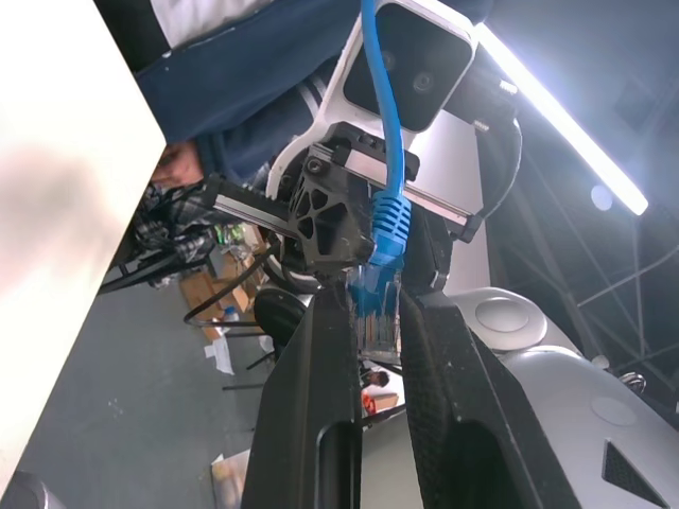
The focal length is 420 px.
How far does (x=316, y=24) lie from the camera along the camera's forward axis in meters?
0.55

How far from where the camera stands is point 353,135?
0.496 feet

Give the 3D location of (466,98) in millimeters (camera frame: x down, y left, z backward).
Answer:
(-64, -51, -168)

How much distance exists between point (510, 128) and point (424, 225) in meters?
0.09

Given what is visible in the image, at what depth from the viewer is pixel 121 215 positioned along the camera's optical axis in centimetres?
36.4

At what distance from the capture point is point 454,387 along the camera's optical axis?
0.06 m

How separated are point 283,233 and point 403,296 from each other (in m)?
0.07

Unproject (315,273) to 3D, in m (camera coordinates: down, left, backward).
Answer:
(0.005, 0.007, -0.118)

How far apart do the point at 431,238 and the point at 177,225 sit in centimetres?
106.3

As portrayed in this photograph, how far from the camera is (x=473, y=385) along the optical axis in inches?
2.51

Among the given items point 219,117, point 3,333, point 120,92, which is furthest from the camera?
point 219,117

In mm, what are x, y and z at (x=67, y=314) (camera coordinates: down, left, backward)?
(36, 166, -252)

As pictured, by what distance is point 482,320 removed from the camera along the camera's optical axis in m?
0.28

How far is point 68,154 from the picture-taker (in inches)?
12.19

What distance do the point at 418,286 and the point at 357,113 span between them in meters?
0.09

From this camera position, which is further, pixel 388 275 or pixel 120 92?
pixel 120 92

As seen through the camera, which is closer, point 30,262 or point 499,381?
point 499,381

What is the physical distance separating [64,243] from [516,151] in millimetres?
273

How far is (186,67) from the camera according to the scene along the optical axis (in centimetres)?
53.5

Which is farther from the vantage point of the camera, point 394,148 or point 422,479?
point 394,148

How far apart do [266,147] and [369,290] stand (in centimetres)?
63.5

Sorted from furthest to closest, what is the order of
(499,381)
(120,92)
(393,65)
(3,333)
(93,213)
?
(120,92)
(93,213)
(3,333)
(393,65)
(499,381)

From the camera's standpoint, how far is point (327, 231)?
4.47 inches
